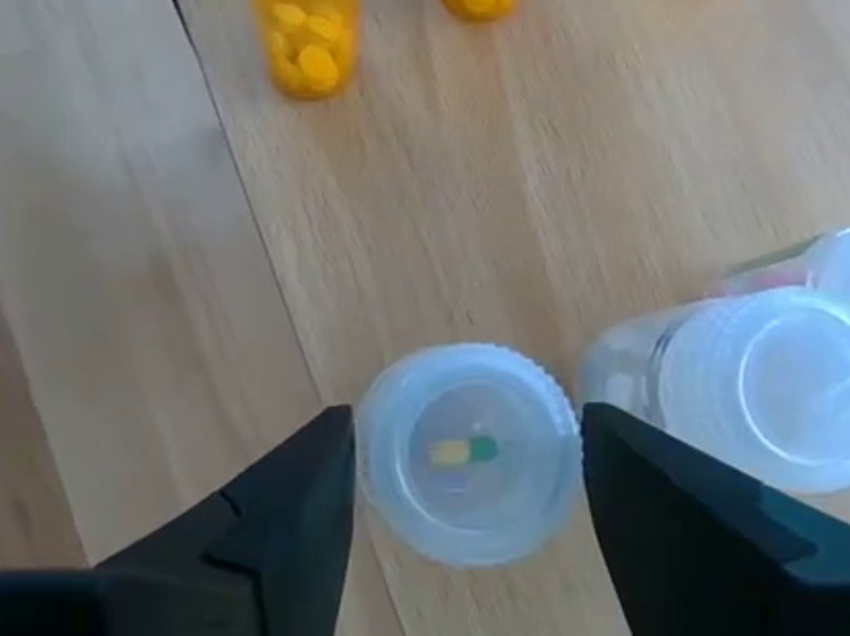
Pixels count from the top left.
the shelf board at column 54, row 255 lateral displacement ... left 16.9 cm
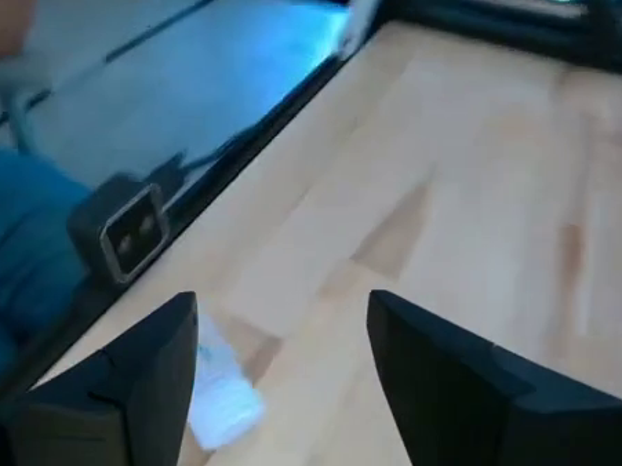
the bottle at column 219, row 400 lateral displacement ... left 2.3 cm
